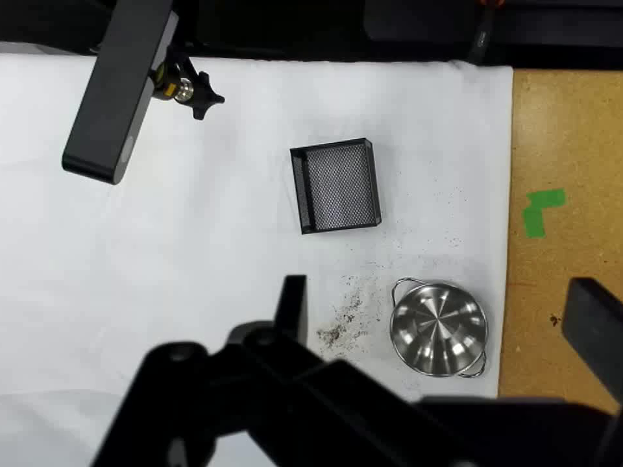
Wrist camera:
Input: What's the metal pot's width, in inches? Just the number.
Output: 5.0
